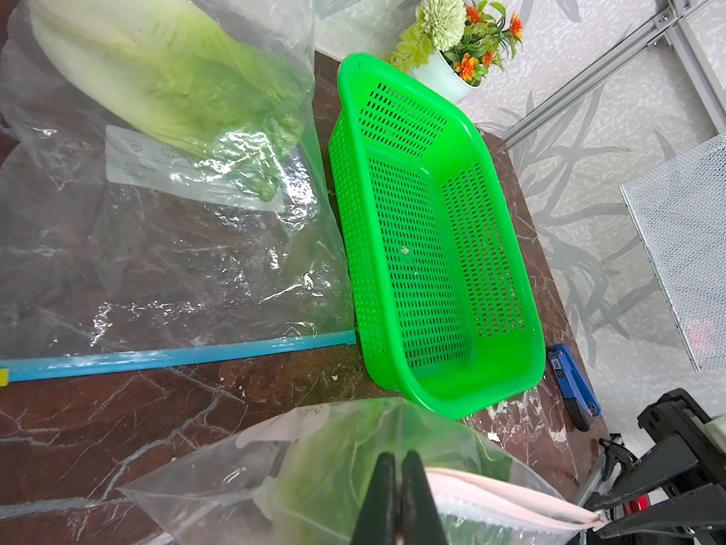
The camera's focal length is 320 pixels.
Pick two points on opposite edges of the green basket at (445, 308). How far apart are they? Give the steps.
Actual size ≈ 37.5 cm
Opposite edges: (398, 71), (467, 414)
Apparent size = √((467 - 398)² + (414 - 71)²) = 350 px
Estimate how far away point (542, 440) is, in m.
0.53
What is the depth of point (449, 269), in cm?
50.1
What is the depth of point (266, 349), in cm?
28.8
